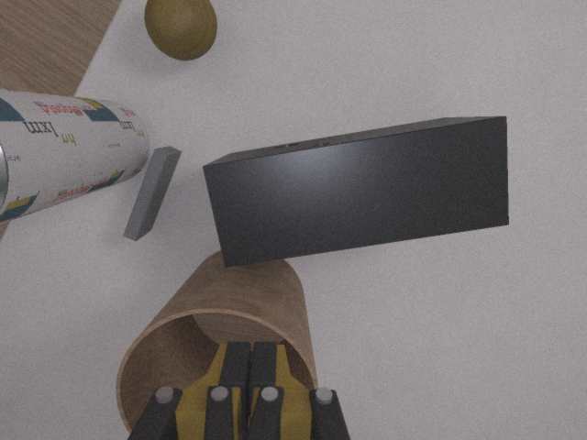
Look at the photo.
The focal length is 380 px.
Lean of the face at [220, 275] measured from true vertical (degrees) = 3
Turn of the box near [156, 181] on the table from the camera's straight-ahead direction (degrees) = 23
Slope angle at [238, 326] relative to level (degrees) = 0
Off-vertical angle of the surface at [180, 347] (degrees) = 3
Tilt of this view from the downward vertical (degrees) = 15
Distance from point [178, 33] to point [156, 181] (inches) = 3.3
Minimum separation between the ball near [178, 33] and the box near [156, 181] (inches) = 2.1
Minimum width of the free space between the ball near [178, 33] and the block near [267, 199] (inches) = 2.3
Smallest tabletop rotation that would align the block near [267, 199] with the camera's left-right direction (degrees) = 9
